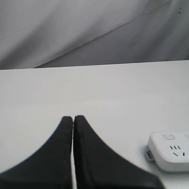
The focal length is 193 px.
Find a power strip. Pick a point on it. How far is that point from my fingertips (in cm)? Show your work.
Where the fingertips would meet: pixel (75, 137), depth ≈ 12.0 cm
Power strip: pixel (175, 151), depth ≈ 30.7 cm
Forward = object depth - fingertip depth = 30.7 - 12.0 = 18.7 cm
Right of the fingertips ≈ 16.0 cm
Down from the fingertips ≈ 7.1 cm
Straight-line distance = √(forward² + right² + down²) = √(18.7² + 16.0² + 7.1²) = 25.6 cm
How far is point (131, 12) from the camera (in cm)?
94.2
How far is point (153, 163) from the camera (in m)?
0.324
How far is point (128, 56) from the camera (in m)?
1.069
